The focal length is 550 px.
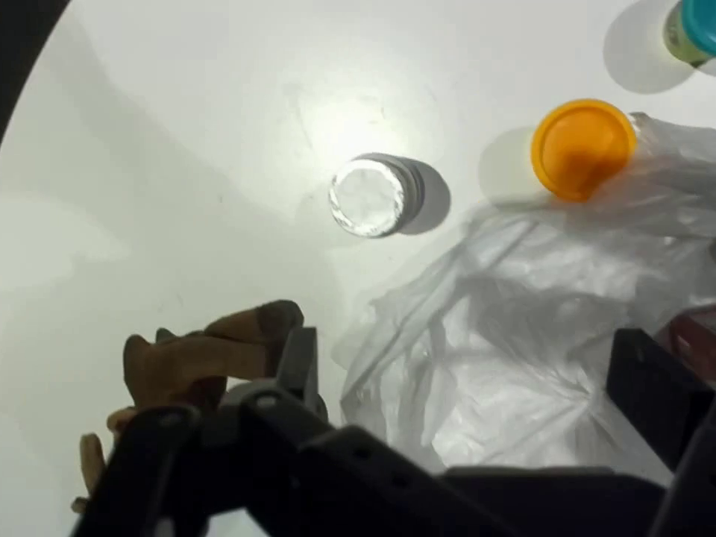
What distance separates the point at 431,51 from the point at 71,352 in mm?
354

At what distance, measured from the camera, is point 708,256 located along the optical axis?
0.322 meters

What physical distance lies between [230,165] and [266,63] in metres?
0.072

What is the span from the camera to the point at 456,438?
1.233ft

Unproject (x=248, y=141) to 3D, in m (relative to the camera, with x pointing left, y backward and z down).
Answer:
(0.075, -0.375, -0.087)

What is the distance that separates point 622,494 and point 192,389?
316 millimetres

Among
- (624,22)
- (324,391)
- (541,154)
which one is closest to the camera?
(541,154)

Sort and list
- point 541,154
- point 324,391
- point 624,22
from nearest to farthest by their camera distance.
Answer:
point 541,154
point 624,22
point 324,391

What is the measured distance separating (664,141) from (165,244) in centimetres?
32.4

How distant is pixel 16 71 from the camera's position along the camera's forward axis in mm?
405

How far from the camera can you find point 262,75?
0.365 m

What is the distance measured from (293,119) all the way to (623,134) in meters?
0.201

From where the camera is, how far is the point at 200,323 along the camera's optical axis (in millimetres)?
407

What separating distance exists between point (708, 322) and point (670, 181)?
8.9 cm

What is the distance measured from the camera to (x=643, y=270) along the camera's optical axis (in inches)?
12.87

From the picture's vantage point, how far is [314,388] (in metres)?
0.138

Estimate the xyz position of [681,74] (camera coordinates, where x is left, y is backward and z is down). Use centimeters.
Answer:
(-18.5, -31.2, -11.1)

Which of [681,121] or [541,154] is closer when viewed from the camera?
[541,154]

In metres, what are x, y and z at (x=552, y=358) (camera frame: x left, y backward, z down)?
(-0.123, -0.345, 0.057)

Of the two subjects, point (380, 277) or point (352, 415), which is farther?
point (380, 277)

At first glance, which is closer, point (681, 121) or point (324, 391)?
point (681, 121)

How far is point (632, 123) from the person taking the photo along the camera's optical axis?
10.93 inches

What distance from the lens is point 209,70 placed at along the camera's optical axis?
373mm
